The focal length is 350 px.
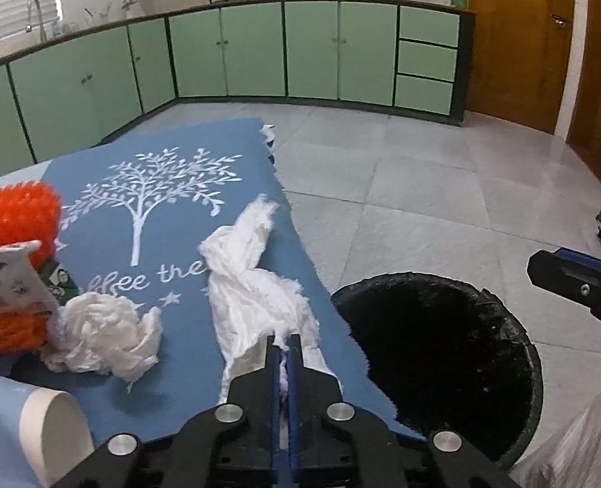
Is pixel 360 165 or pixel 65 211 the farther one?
pixel 360 165

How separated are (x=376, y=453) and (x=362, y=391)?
4.38 inches

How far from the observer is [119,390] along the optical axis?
15.5cm

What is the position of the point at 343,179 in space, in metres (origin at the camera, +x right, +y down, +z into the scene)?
(0.174, -0.259, 1.366)

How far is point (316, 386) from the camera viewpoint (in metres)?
0.09

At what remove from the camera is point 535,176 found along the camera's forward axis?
4.825 ft

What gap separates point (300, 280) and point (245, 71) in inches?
91.62

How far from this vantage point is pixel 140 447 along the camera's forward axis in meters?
0.06

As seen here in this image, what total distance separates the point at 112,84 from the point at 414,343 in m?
2.18

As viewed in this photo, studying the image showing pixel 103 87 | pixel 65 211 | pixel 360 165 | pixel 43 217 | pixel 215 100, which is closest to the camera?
pixel 43 217

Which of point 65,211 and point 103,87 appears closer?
point 65,211

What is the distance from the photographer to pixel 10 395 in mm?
94

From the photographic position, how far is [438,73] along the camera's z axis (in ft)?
5.86

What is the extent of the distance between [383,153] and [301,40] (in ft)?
3.32

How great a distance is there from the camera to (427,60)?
176.5 cm

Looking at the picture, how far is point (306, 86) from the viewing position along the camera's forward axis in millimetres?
2119

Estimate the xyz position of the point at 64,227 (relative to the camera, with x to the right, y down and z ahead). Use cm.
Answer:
(-23.1, -1.8, 27.9)

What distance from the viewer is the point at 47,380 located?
0.15 meters

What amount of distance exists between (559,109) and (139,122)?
3.21 meters

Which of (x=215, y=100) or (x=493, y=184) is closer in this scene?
(x=493, y=184)

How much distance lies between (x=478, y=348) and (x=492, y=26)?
8.187 ft

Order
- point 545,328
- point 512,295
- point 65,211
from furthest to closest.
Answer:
1. point 512,295
2. point 545,328
3. point 65,211

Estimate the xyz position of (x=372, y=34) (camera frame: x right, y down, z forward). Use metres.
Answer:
(0.449, -1.269, 1.769)
